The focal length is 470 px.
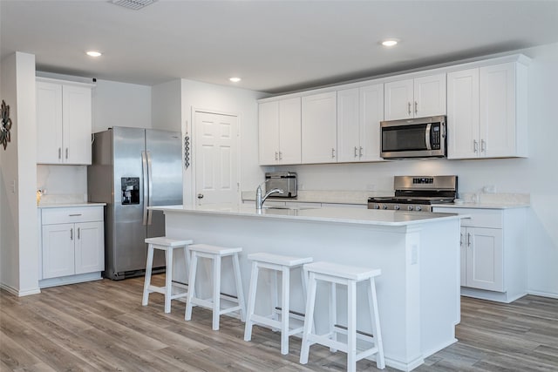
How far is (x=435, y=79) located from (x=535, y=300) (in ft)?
7.78

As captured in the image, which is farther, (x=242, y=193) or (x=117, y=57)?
(x=242, y=193)

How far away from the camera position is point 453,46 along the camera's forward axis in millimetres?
4574

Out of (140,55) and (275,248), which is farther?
(140,55)

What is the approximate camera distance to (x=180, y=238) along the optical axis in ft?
14.7

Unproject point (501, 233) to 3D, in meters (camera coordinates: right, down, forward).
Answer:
(2.02, 0.43, 4.30)

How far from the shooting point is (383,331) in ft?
9.47

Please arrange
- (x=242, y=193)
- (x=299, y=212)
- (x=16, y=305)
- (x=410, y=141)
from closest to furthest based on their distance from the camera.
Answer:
(x=299, y=212) < (x=16, y=305) < (x=410, y=141) < (x=242, y=193)

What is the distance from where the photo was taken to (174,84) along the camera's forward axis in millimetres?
6086

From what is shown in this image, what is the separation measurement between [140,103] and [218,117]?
1061 mm

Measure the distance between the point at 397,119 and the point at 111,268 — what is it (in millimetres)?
3650

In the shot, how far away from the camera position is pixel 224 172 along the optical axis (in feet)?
21.1

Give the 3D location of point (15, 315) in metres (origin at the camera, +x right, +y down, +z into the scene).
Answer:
(-2.22, 1.09, 4.00)

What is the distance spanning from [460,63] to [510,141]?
1.11 metres

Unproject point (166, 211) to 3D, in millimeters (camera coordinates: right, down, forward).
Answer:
(-1074, 241, 4520)

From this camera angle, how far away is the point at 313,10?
359 centimetres

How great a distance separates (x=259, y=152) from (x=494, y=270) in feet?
11.9

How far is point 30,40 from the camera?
431 cm

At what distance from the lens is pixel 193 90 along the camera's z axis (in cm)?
609

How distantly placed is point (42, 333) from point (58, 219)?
1.84 m

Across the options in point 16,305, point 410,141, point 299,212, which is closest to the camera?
point 299,212

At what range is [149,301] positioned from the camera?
4398 mm

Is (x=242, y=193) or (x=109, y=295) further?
(x=242, y=193)
